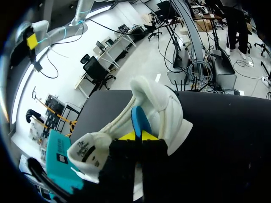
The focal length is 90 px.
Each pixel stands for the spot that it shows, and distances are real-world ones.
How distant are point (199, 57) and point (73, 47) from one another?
358.1 cm

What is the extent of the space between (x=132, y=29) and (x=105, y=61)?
209.3cm

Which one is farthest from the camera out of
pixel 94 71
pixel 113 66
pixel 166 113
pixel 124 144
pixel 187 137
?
pixel 113 66

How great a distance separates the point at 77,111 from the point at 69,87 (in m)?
0.88

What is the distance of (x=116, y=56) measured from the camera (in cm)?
344.8

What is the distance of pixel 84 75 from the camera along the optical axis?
2207 mm

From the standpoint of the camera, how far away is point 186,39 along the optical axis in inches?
61.63

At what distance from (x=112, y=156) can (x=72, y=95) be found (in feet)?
10.64

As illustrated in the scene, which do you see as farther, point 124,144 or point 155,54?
point 155,54

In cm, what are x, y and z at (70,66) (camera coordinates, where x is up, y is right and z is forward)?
(113.9, -228.3, 224.6)

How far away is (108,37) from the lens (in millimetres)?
2962

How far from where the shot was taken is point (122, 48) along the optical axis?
360.5cm

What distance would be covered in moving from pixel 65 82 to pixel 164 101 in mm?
3250

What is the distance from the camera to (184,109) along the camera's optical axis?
161 mm

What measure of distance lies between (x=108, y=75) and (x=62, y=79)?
66.55 inches

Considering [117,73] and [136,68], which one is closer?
[136,68]

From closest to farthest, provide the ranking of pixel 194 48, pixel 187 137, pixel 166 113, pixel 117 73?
pixel 166 113 → pixel 187 137 → pixel 194 48 → pixel 117 73

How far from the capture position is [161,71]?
1563mm

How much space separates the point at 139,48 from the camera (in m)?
3.07

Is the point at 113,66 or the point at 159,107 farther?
the point at 113,66

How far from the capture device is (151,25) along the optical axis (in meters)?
2.54

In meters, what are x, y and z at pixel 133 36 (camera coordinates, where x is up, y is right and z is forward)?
(3.245, -0.201, 3.760)

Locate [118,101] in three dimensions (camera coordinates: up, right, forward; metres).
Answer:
(-0.008, -0.067, 0.313)
